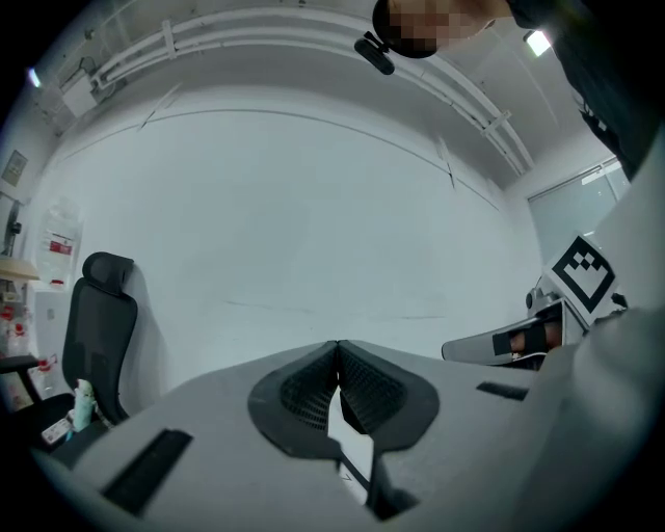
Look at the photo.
From where the picture was taken, the point at column 417, row 286 is about seventy-four centimetres away.
The depth gap between the point at column 414, row 358 and the farther point at column 204, row 250 is forty-six centimetres.
From where the picture was taken, the point at column 297, row 225 is about sixty-four centimetres away.
The distance separating the point at column 272, row 329 and the point at column 221, row 339 is roughly twenty-one centimetres.
From the viewpoint of this photo, the point at column 272, row 329 is fifty-five centimetres away.
The distance from the camera to the point at column 221, row 339 is forty-nine centimetres.
The point at column 288, row 152 appears at a camera distance of seventy centimetres.
Taking depth into account, the point at column 288, row 152 and the point at column 204, row 250 are sixty-three centimetres apart.
